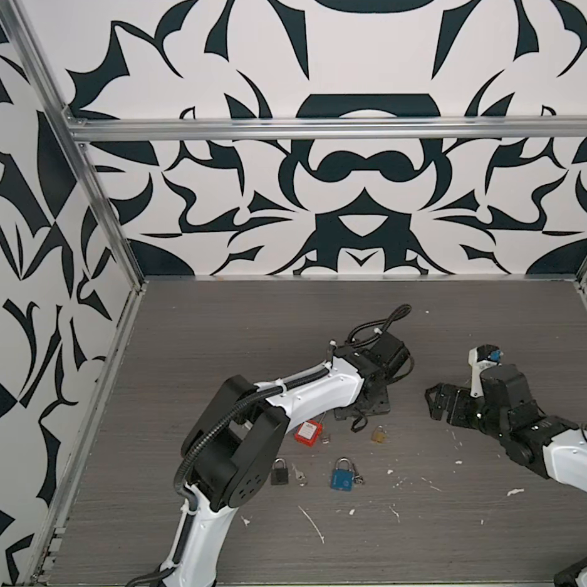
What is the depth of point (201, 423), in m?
0.555
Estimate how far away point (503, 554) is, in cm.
81.6
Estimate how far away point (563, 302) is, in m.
1.242
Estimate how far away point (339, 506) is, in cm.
87.3
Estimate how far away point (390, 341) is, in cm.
79.4
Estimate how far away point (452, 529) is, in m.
0.849
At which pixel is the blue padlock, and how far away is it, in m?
(342, 477), 0.905 m
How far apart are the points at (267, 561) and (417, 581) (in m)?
0.257
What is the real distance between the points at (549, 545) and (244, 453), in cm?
61.1
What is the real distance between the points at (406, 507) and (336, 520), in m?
0.131
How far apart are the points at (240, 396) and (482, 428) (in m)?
0.409
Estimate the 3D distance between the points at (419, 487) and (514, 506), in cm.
17.4
